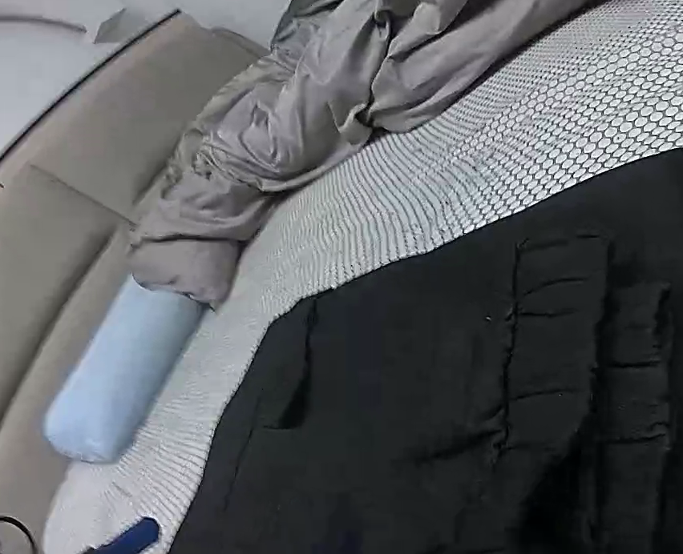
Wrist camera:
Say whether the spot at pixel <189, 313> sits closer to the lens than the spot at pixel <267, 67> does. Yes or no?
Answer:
yes
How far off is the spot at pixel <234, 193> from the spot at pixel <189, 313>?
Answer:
around 20.6 cm
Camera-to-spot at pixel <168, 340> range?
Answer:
around 73.7 cm
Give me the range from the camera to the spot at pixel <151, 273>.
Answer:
around 80.2 cm
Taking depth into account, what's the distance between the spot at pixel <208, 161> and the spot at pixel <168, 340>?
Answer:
around 30.8 cm
